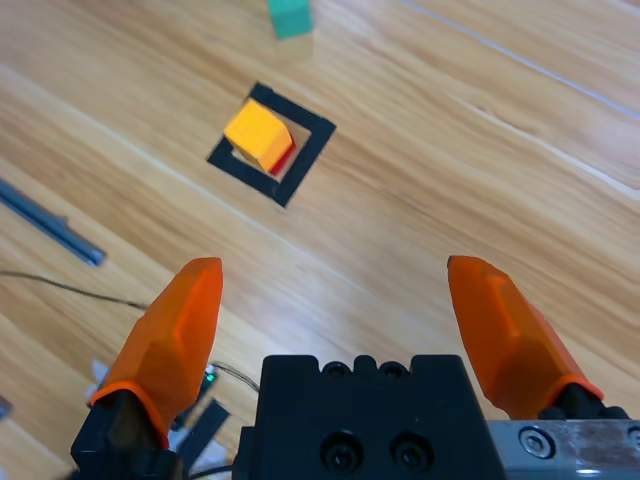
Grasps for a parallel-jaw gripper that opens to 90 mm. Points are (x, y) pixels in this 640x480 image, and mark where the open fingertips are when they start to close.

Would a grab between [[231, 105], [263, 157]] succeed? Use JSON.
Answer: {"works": false, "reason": "finger_hits_object"}

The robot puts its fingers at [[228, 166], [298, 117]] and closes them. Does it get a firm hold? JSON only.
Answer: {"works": true}

